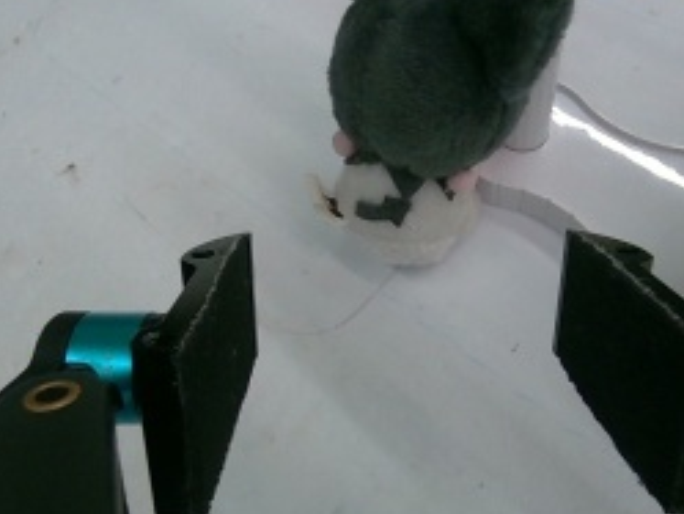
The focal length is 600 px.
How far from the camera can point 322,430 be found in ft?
0.709

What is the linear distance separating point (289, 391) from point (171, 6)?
0.235m

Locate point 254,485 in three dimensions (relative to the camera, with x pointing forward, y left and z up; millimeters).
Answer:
(211, 31, -81)

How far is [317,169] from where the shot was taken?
26.8 cm

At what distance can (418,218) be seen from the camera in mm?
205

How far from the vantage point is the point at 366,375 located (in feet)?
0.729

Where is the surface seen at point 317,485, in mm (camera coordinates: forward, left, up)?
(208, 9, -79)

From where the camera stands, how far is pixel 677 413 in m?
0.076

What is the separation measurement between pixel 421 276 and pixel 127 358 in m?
0.171

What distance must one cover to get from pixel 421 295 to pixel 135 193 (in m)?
0.143

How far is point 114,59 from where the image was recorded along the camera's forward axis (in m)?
0.325

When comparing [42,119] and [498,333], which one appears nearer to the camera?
[498,333]

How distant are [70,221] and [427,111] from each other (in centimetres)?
19.0

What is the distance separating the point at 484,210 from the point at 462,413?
8.4 cm

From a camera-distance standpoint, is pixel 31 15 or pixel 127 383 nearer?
pixel 127 383

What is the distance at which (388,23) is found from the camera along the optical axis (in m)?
0.164

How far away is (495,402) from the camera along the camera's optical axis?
21.0 cm

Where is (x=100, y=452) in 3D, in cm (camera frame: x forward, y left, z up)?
(5.8, 2.4, -1.9)

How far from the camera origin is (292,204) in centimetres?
26.2

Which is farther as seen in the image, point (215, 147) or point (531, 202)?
point (215, 147)

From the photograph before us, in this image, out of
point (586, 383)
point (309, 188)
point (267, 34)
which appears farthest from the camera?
point (267, 34)

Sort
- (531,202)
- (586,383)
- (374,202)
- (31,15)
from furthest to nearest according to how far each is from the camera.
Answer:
(31,15), (531,202), (374,202), (586,383)

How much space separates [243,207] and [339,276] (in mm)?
57
